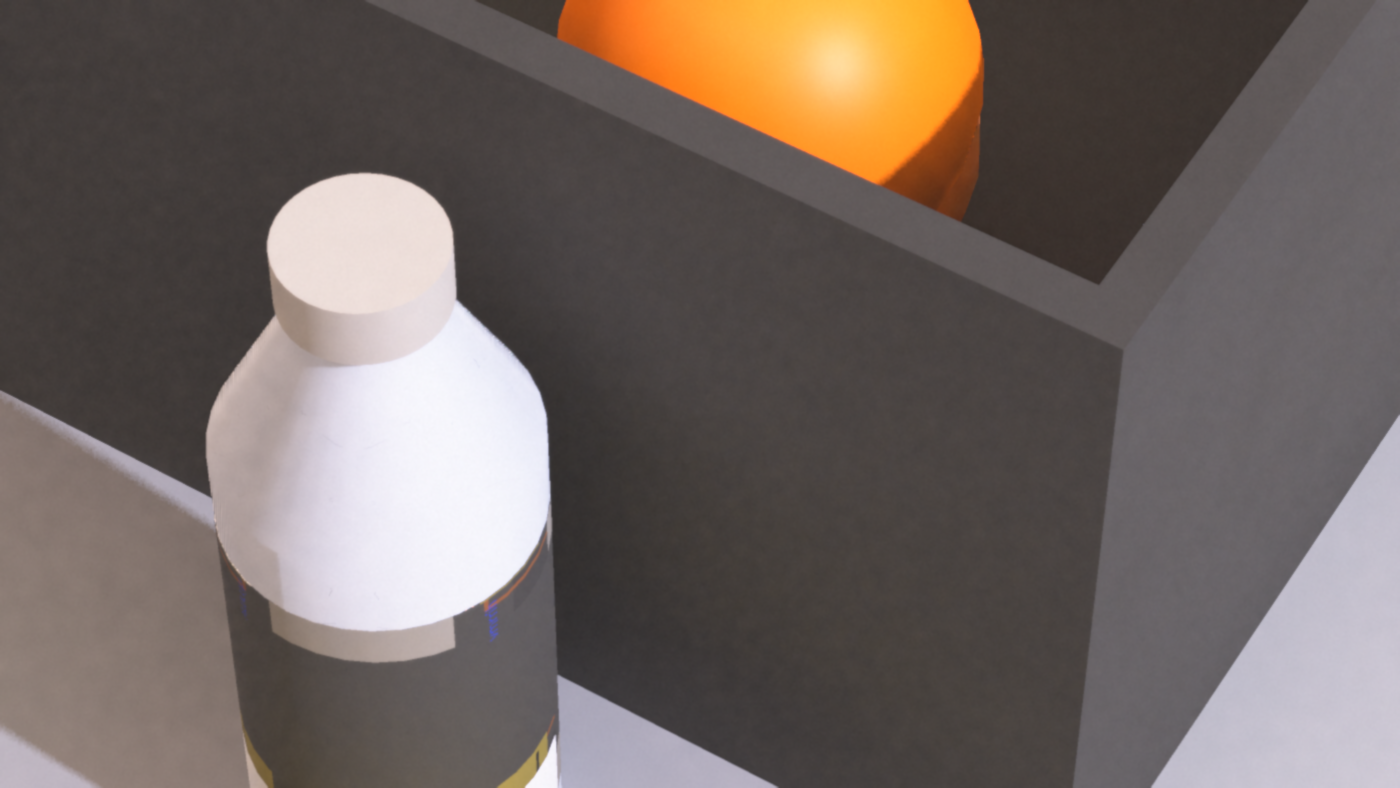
The camera sees the bottle @ column 384, row 514 at a depth of 755 millimeters.
The surface at column 758, row 121 lies at roughly 805 millimeters from the camera.
In this image, the depth of the surface at column 806, row 127 is roughly 806 millimeters.
